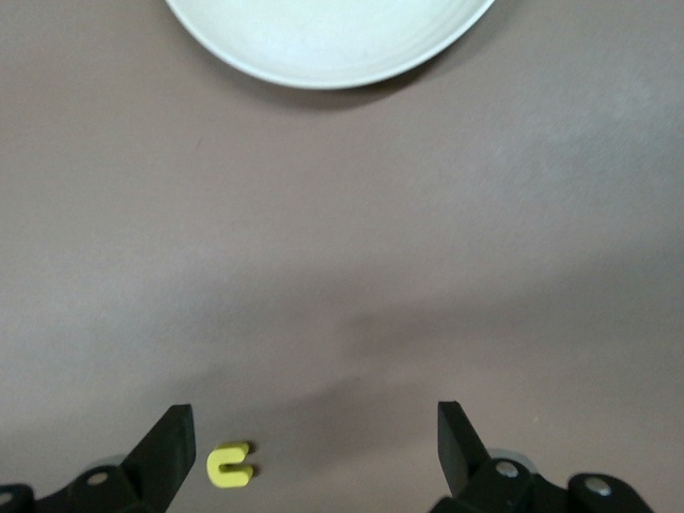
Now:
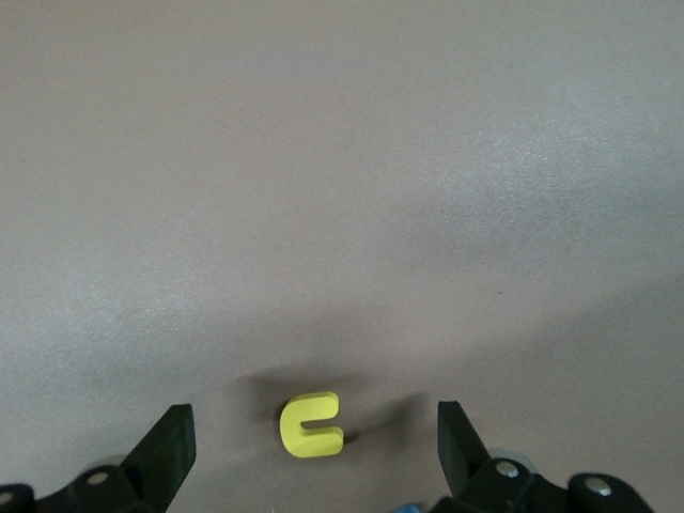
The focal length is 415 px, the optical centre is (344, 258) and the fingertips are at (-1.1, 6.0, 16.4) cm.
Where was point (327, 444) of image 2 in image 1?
[238, 479]
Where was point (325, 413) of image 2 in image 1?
[235, 458]
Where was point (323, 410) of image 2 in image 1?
[234, 457]
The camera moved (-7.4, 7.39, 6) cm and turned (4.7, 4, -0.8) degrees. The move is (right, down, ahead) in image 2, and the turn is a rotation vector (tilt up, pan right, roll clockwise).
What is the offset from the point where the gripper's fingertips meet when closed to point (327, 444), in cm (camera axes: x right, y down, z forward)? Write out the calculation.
Same point in image 1: (238, 479)
Lens distortion: small
With the camera's turn undone = (238, 479) rotated by (-4.7, -4, 0.8) degrees = (197, 528)
Shift in x = 197 - 327 = -130 px
Pixels from centre = 197 - 344 = -147 px
Depth = (focal length × move right - pixels from centre × move ahead) / shift = (415 × (-7.4) - (-147) × 6) / (-130) = (-3071 - (-882)) / (-130) = -2189 / (-130) = 16.8 cm
Right of the camera = (x - centre x) × depth / focal length = (327 - 344) × 16.8 / 415 = -0.7 cm
Down from the camera = (y - centre y) × depth / focal length = (444 - 258) × 16.8 / 415 = 7.5 cm
From the fingertips = (right, down, depth) - fingertips = (-0.7, 7.5, 16.8) - (-1.1, 6.0, 16.4) = (0.4, 1.5, 0.4) cm
Between the fingers? maybe
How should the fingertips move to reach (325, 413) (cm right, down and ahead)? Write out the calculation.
Same point in image 1: (235, 458)
Lens distortion: small
With the camera's turn undone = (235, 458) rotated by (-4.7, -4, 0.8) degrees = (194, 505)
Shift in x = 194 - 325 = -131 px
Pixels from centre = 194 - 344 = -150 px
Depth = (focal length × move right - pixels from centre × move ahead) / shift = (415 × (-7.4) - (-150) × 6) / (-131) = (-3071 - (-900)) / (-131) = -2171 / (-131) = 16.6 cm
Right of the camera = (x - centre x) × depth / focal length = (325 - 344) × 16.6 / 415 = -0.8 cm
Down from the camera = (y - centre y) × depth / focal length = (413 - 258) × 16.6 / 415 = 6.2 cm
From the fingertips = (right, down, depth) - fingertips = (-0.8, 6.2, 16.6) - (-1.1, 6.0, 16.4) = (0.3, 0.2, 0.2) cm
Between the fingers? yes
